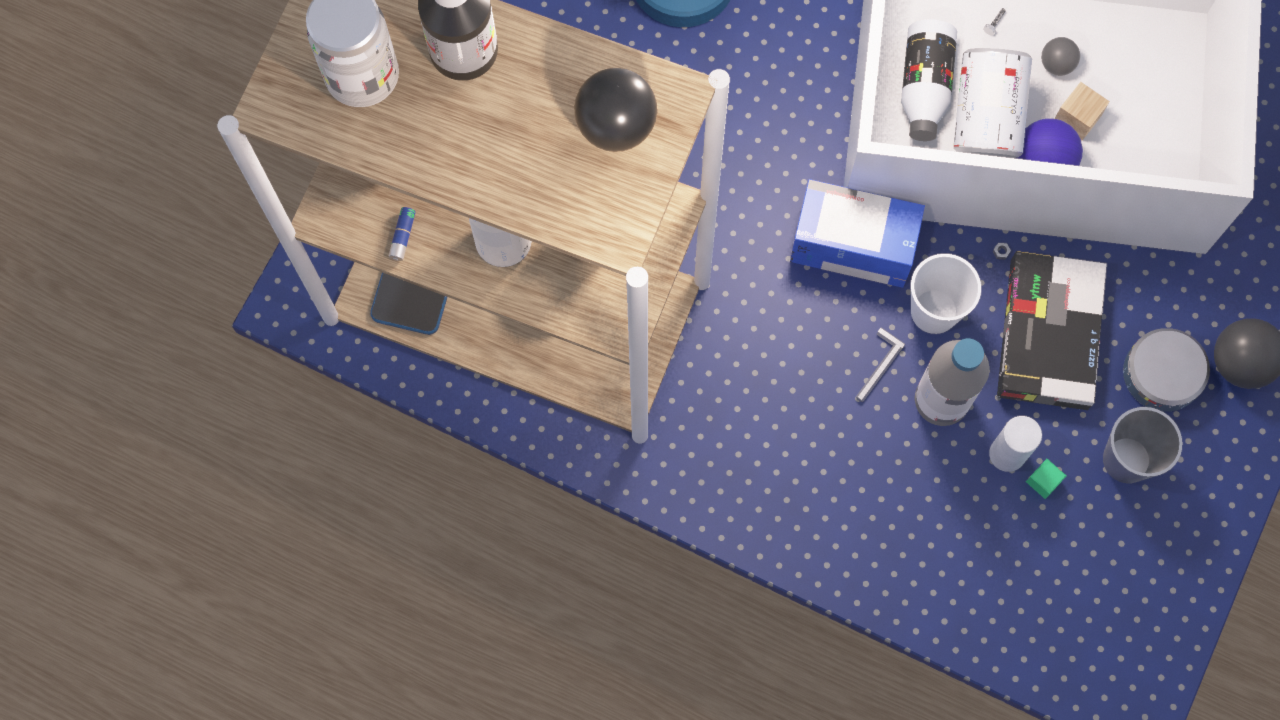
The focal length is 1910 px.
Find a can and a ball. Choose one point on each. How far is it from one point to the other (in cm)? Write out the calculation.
Can: pixel (1166, 369), depth ≈ 201.1 cm
Ball: pixel (615, 109), depth ≈ 149.2 cm
Difference across the image ≈ 61.1 cm
Depth difference = 201.1 - 149.2 = 51.9 cm
Straight-line distance = √(difference across the image² + depth difference²) = √(61.1² + 51.9²) = 80.2 cm
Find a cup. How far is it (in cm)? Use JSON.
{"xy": [943, 292], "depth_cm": 206.8}
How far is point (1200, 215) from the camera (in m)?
1.981
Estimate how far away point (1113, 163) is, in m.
2.110
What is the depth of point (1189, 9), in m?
2.156
